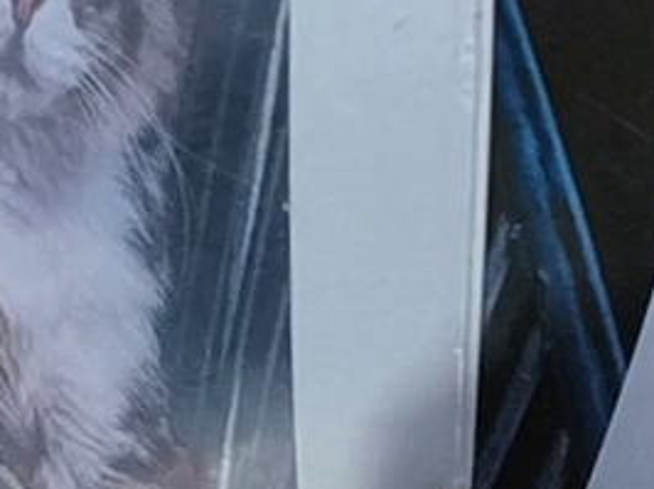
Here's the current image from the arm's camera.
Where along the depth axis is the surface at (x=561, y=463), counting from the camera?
The surface at (x=561, y=463) sits about 3.7 in away.
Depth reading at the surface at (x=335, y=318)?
Around 4.2 in.
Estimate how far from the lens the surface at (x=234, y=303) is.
It's 4.6 in away.
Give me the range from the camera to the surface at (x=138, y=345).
The camera is 5.1 in from the surface at (x=138, y=345).
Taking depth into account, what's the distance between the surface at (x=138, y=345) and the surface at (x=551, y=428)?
It comes to 2.6 in.
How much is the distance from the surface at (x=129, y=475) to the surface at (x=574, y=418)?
About 3.2 in apart.
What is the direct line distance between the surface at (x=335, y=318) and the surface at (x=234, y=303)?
It comes to 0.7 in.
